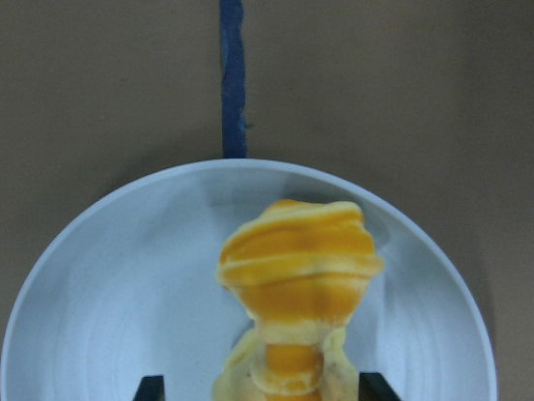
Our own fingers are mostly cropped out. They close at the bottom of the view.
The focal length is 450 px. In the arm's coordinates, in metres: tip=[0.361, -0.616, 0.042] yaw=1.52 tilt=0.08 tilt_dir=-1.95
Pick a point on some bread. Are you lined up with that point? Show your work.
Bread: at (297, 291)
Spot straight below the gripper: (260, 393)
Error right in the picture ≈ 0.013 m
Error up in the picture ≈ 0.038 m
Picture right, in the arm's axes = (cos(yaw), sin(yaw)) = (cos(1.52), sin(1.52)) = (0.051, 0.999)
Picture up, in the arm's axes = (-sin(yaw), cos(yaw)) = (-0.999, 0.051)
Move = error right × picture right + error up × picture up = 0.013 × (0.051, 0.999) + 0.038 × (-0.999, 0.051) = (-0.037, 0.015) m
Goal = tip + move = (0.361, -0.616) + (-0.037, 0.015) = (0.324, -0.601) m
Length of the move = √((-0.037)² + 0.015²) = 0.040 m
Lined up (within 0.02 m)? 0.040 ≥ 0.02, so no
